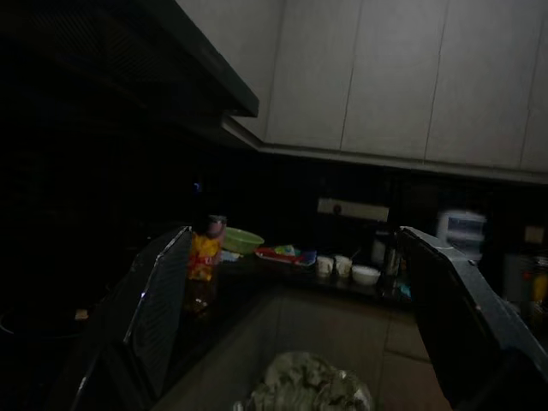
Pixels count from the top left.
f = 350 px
<question>So how far away from us is point <139, 53> in this picture?
(1) 73 centimeters
(2) 34 centimeters
(3) 16 centimeters
(4) 8 centimeters</question>
<answer>1</answer>
<question>Of the two, point <185, 235> and point <134, 18>, which is closest to the camera?
(1) point <185, 235>
(2) point <134, 18></question>
<answer>1</answer>
<question>Let me know the depth of point <243, 118>.
(1) 228 centimeters
(2) 127 centimeters</question>
<answer>2</answer>
<question>How much distance separates the camera from point <437, 71>?
(1) 138 centimeters
(2) 271 centimeters</question>
<answer>1</answer>
<question>Can you estimate how far point <145, 317> is from point <271, 369>?
(1) 430 centimeters
(2) 295 centimeters
(3) 203 centimeters
(4) 139 centimeters</question>
<answer>4</answer>
<question>Next: point <145, 317> or point <271, 369>, which is closer to the camera?
(1) point <145, 317>
(2) point <271, 369></question>
<answer>1</answer>
<question>Tell me how far it is between point <139, 53> and point <437, 71>.
(1) 115 centimeters
(2) 54 centimeters</question>
<answer>1</answer>
